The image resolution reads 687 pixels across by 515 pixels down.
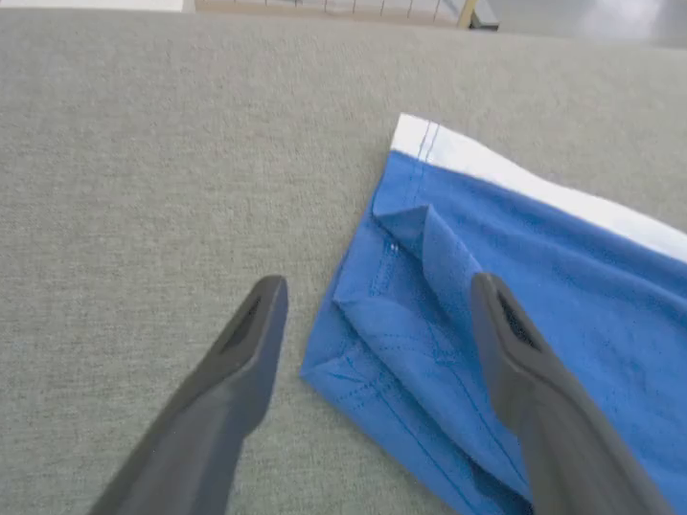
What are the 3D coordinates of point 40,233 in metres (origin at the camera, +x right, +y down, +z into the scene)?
(-0.121, -0.010, 0.189)

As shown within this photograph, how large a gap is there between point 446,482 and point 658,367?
0.110 meters

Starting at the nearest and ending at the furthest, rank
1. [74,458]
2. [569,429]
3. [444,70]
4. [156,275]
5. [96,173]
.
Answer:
1. [569,429]
2. [74,458]
3. [156,275]
4. [96,173]
5. [444,70]

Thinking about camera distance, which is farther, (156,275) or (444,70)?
(444,70)

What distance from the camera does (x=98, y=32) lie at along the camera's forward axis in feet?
0.872

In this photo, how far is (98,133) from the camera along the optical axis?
0.220 meters

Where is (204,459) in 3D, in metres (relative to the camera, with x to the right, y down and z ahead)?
(-0.020, 0.029, 0.069)

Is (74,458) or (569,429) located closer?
(569,429)

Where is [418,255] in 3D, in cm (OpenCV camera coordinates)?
(3.2, -0.1, 19.9)

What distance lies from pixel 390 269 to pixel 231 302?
0.216 feet

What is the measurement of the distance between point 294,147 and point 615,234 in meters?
0.159

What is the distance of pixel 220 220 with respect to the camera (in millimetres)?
204

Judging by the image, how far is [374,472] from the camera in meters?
0.163

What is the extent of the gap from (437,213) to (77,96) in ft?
0.606

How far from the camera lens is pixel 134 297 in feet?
0.594

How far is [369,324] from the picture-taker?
0.585 ft

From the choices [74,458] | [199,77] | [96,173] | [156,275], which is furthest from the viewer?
[199,77]

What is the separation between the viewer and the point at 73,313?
0.174 m

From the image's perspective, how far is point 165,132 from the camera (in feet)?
0.742

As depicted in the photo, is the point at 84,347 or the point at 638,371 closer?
the point at 84,347

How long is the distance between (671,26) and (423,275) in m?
1.334

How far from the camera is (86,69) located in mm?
244

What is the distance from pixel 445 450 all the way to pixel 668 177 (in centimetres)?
22.2
